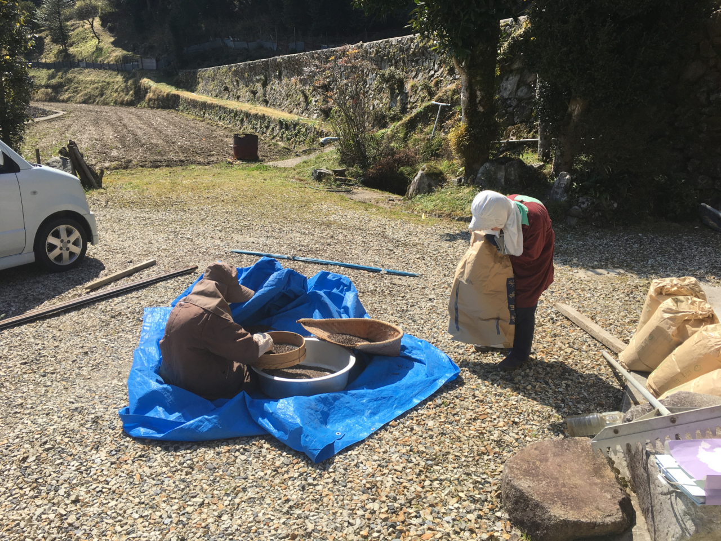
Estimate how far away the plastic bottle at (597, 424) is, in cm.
328.1
